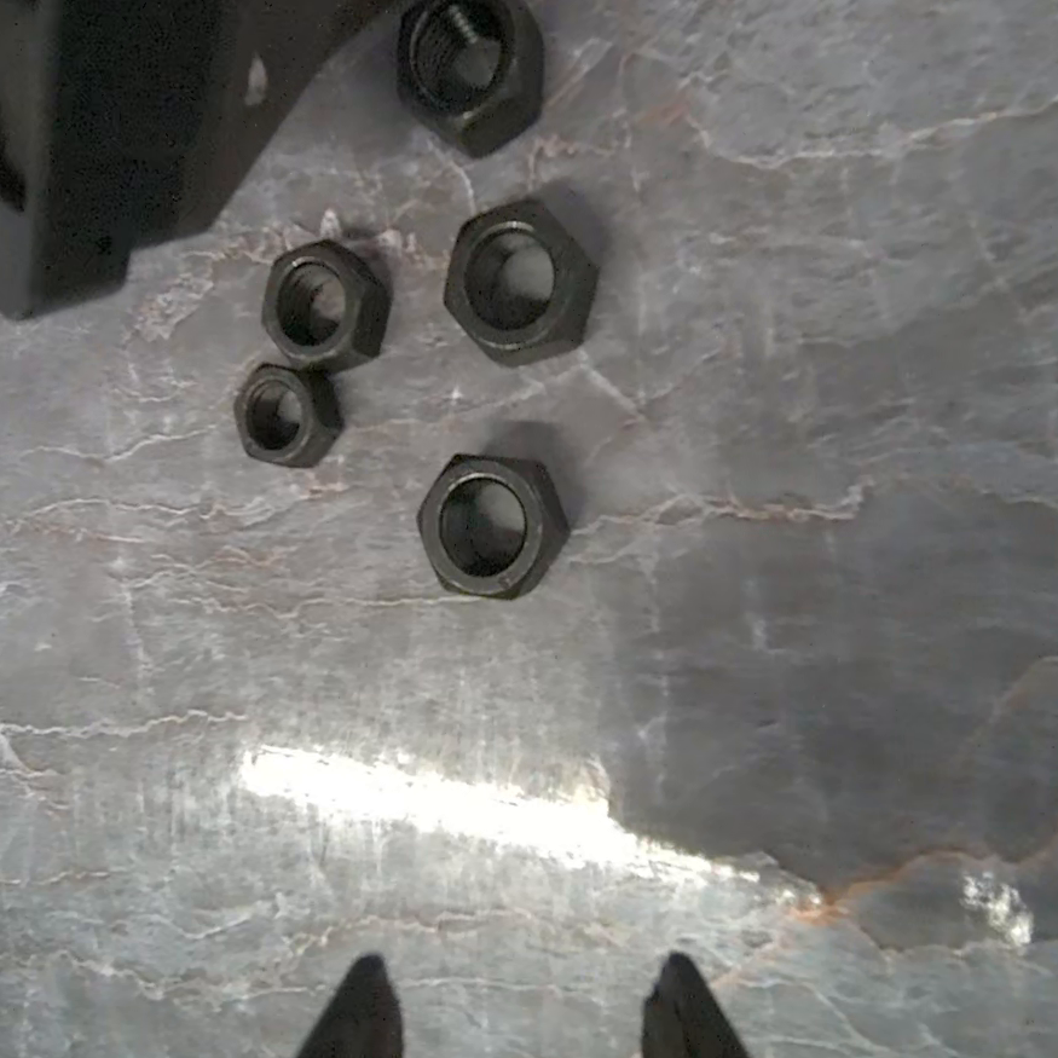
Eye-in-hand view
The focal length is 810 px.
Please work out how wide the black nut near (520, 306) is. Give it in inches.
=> 1.1
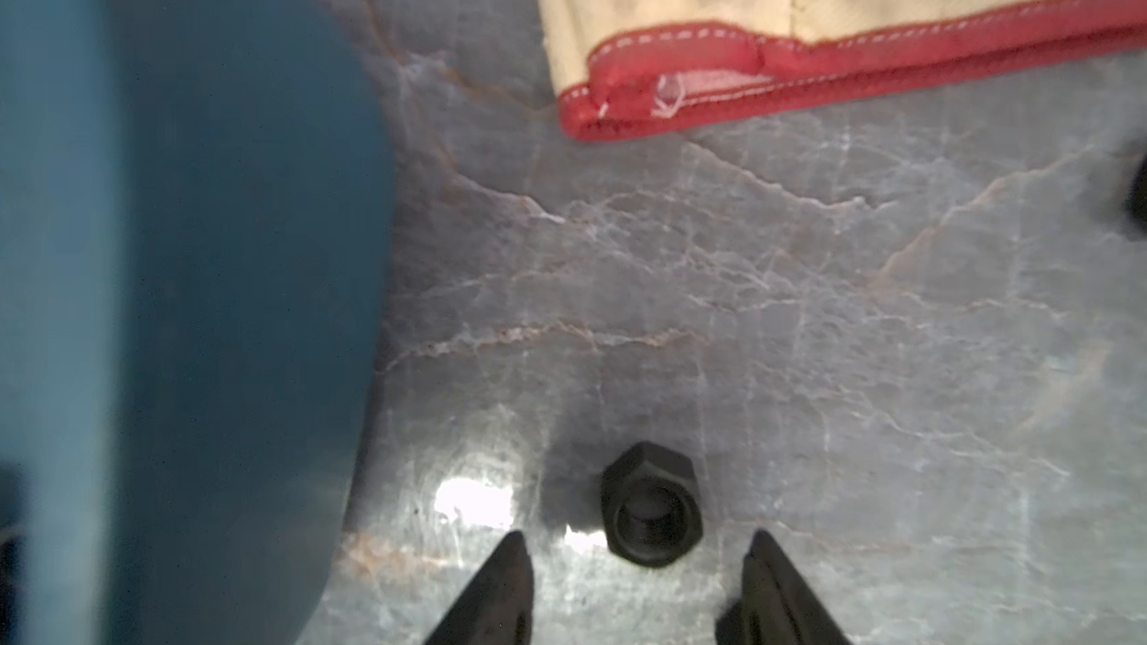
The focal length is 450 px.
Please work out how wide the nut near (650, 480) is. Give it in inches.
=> 0.8
